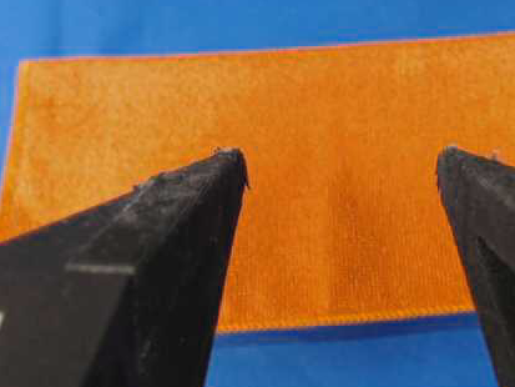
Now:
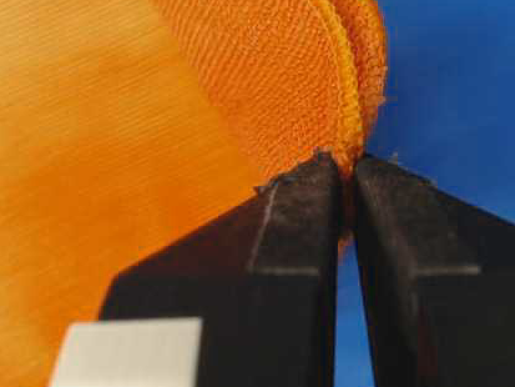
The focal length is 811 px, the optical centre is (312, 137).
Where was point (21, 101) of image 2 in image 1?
[391, 170]
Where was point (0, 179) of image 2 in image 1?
[366, 218]
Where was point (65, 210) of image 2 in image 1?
[411, 250]
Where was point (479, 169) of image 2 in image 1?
out of view
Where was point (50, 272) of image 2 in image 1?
[392, 291]
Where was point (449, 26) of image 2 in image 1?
out of view
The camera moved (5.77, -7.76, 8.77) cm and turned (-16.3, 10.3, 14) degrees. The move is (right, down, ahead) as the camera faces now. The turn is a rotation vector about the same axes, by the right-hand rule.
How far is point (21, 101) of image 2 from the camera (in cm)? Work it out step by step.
Match in image 1: (391, 170)
Lens distortion: small
Corrected for the turn = (391, 170) rotated by (16.3, -10.3, -14) degrees = (222, -66)
Shift in x = 222 - 21 = 201 px
Pixels from centre = 222 - 312 = -90 px
Depth = (focal length * move right - pixels from centre * move ahead) / shift = (811 * 5.77 - (-90) * 8.77) / 201 = (4679.47 - (-789.3)) / 201 = 5468.77 / 201 = 27.2 cm
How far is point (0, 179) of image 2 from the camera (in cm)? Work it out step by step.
Match in image 1: (366, 218)
Lens distortion: small
Corrected for the turn = (366, 218) rotated by (16.3, -10.3, -14) degrees = (210, -11)
Shift in x = 210 - 0 = 210 px
Pixels from centre = 210 - 312 = -102 px
Depth = (focal length * move right - pixels from centre * move ahead) / shift = (811 * 5.77 - (-102) * 8.77) / 210 = (4679.47 - (-894.54)) / 210 = 5574.01 / 210 = 26.5 cm
